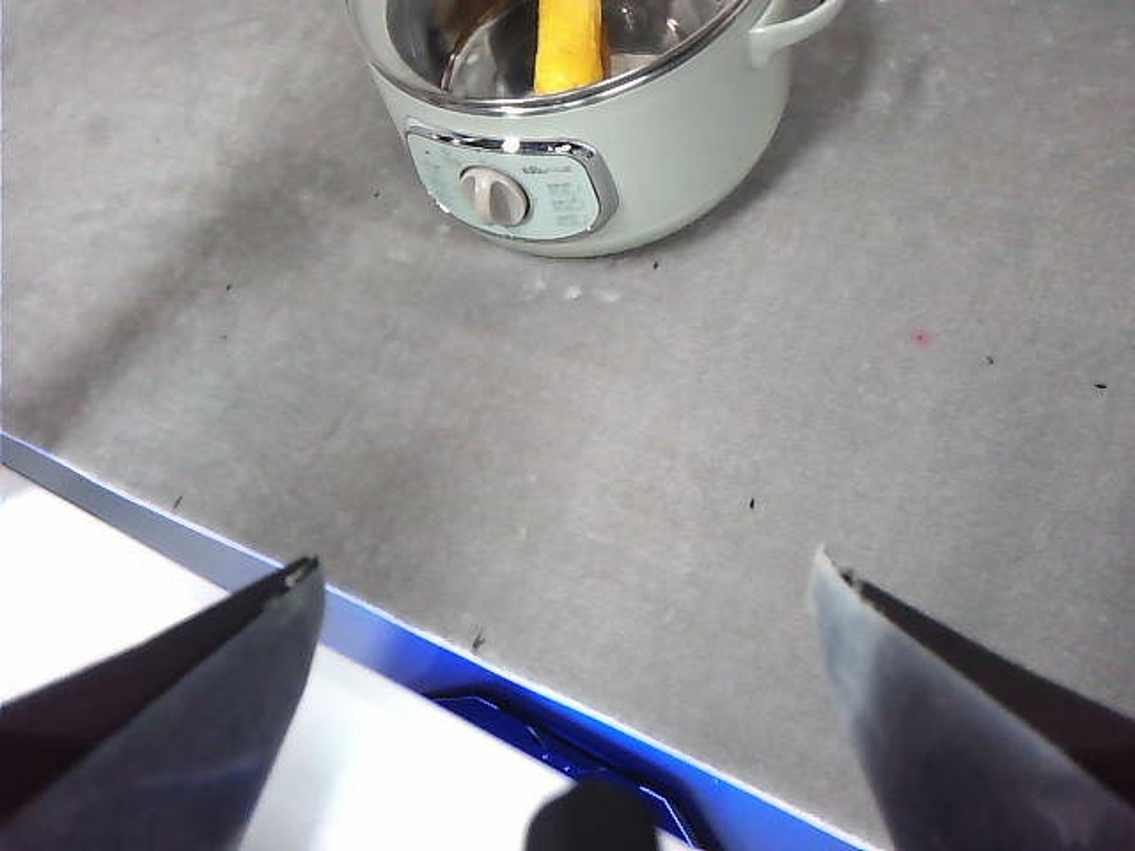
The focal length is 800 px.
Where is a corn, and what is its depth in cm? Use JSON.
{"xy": [570, 41], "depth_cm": 47.1}
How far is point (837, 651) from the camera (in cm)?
12.2
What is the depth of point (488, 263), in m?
0.520
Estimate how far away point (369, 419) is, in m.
0.488
